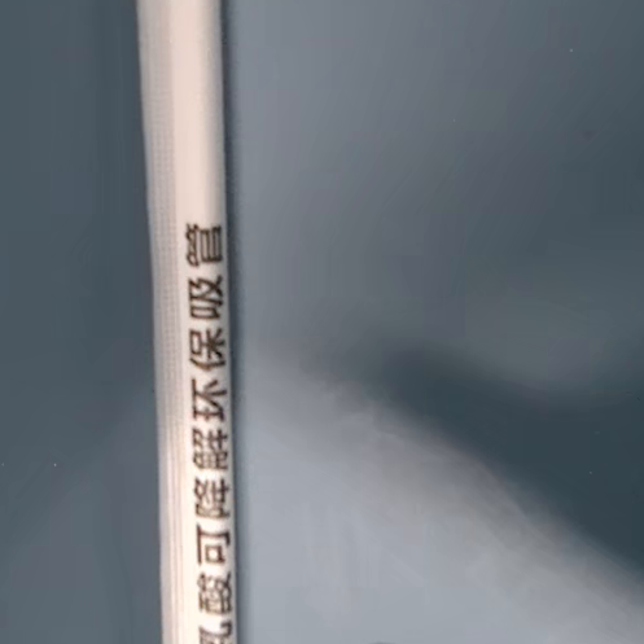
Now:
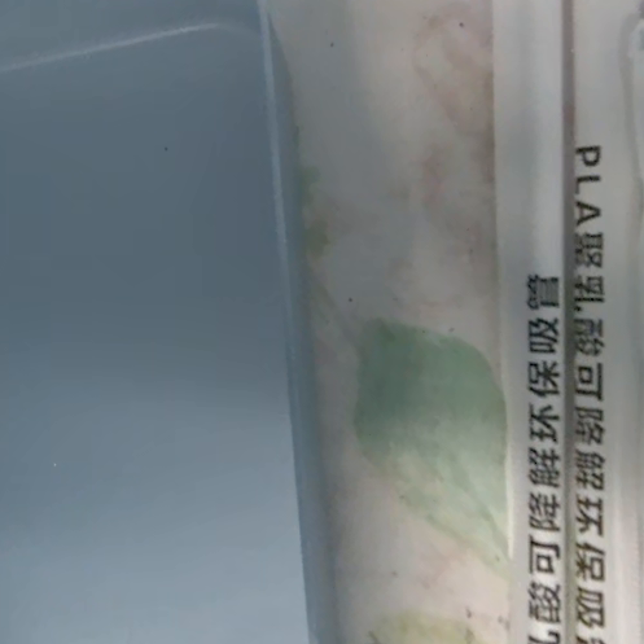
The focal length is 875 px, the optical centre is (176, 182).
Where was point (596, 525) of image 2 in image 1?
out of view
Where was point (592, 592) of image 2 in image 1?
out of view
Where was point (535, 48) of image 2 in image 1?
out of view
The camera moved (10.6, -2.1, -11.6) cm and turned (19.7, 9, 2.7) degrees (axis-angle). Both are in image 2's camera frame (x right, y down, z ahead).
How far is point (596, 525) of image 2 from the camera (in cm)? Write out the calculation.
Match in image 1: out of view, so can't triangulate
Depth: about 16.1 cm
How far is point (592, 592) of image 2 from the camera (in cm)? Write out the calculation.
Match in image 1: out of view, so can't triangulate
Depth: about 16.0 cm
